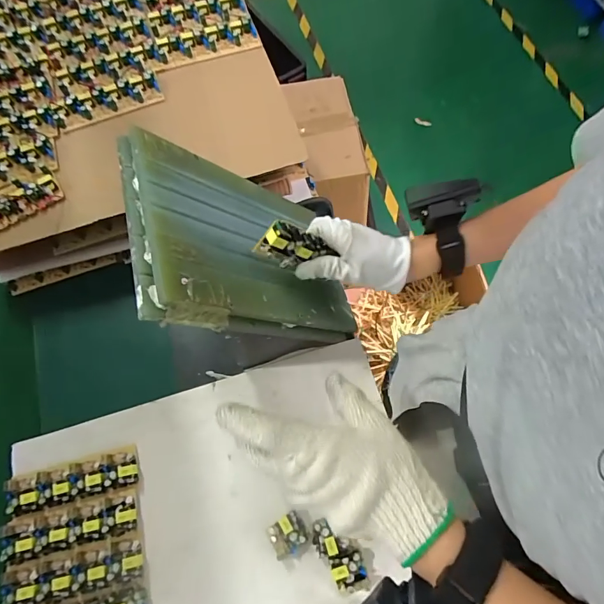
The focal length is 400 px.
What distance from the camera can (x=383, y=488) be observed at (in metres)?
0.247

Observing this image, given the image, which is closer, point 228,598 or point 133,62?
point 228,598

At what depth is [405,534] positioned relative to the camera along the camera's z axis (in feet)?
0.789

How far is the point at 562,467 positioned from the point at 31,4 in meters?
0.861

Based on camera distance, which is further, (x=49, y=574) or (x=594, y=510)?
(x=49, y=574)

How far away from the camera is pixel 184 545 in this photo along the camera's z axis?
15.86 inches

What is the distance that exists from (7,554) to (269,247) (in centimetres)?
40.6

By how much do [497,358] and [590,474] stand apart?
70 mm

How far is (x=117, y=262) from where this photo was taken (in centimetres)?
54.8

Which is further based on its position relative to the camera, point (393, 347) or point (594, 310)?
point (393, 347)

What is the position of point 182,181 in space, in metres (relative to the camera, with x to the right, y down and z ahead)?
(-0.110, -0.110, 0.377)

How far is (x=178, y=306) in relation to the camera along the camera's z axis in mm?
305

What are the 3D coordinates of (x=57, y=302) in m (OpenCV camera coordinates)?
(-0.323, 0.002, 0.535)

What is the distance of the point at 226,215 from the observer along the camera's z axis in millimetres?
402

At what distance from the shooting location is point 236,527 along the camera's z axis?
40.9 centimetres

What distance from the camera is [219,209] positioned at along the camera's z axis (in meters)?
0.397

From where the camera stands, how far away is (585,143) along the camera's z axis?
0.902ft

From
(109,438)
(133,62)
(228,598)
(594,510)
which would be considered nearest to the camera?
(594,510)

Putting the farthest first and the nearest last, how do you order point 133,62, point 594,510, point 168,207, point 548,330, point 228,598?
point 133,62 → point 228,598 → point 168,207 → point 548,330 → point 594,510

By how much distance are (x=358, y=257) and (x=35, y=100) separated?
0.487m

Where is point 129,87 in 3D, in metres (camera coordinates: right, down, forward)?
(-0.225, -0.279, 0.546)

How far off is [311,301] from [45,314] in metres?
0.360

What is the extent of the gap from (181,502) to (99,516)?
83mm
